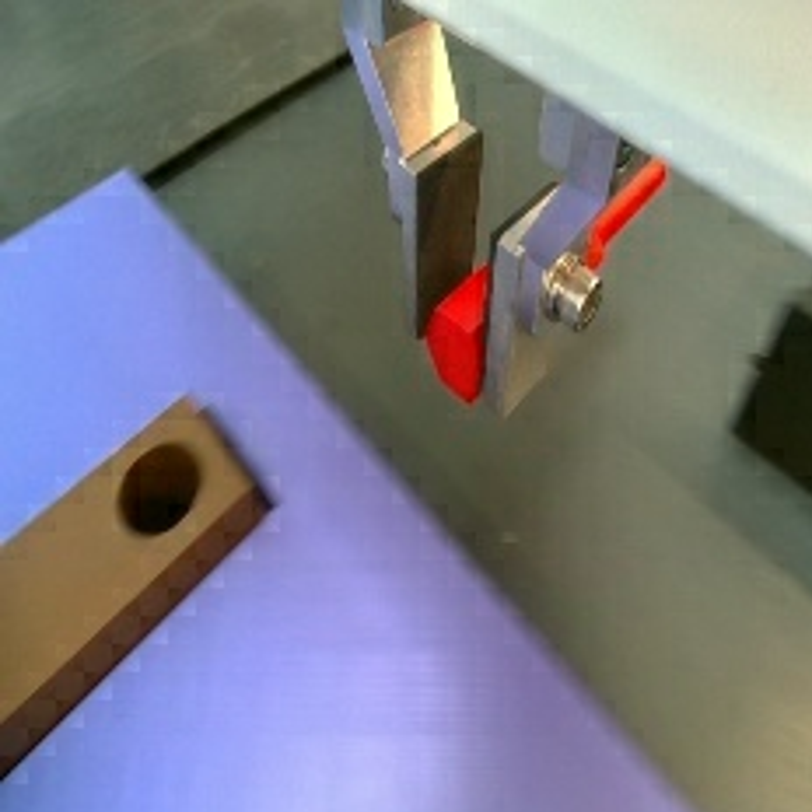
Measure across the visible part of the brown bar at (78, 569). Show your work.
Physical size: about 3.1 cm
Endpoints: (32, 523), (143, 635)
Apparent size = sqrt((143 - 32)^2 + (635 - 523)^2) = 158 px
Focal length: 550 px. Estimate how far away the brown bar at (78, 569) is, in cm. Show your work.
Depth = focal length * physical size / apparent size = 550 * 3.1 / 158 = 10.8 cm
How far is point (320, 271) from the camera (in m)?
0.250
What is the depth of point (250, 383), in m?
0.148
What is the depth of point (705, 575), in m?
0.176
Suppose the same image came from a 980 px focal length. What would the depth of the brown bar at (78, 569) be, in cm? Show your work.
Depth = focal length * physical size / apparent size = 980 * 3.1 / 158 = 19.2 cm
